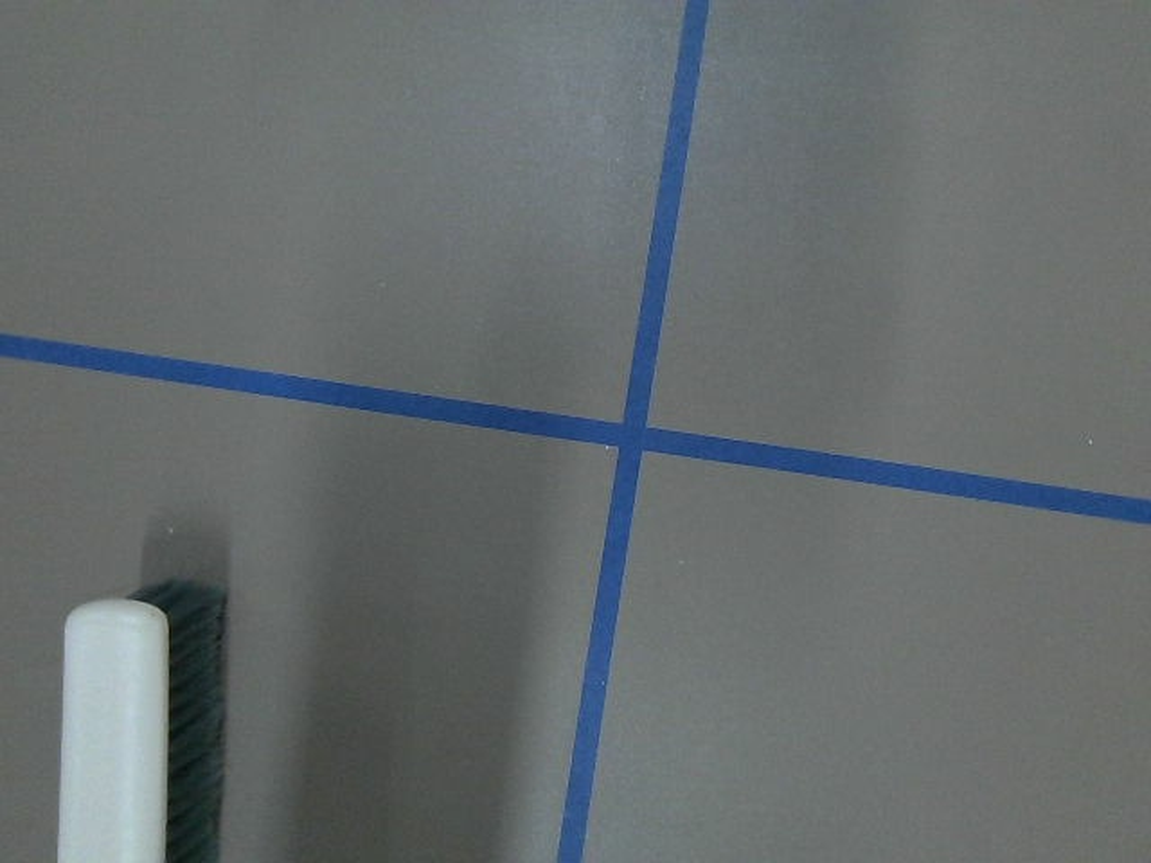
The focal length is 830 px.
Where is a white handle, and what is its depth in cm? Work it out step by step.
Pixel: (114, 745)
Edges: (64, 729), (166, 733)
Span in the image = sqrt((166 - 64)**2 + (733 - 729)**2) = 102 px
Actual span ~ 3.6 cm
Depth = focal length * actual span / span in the image = 830 * 3.6 / 102 = 29.3 cm
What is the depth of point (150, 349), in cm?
35.9
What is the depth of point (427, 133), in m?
0.357
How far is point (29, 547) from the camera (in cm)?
35.7
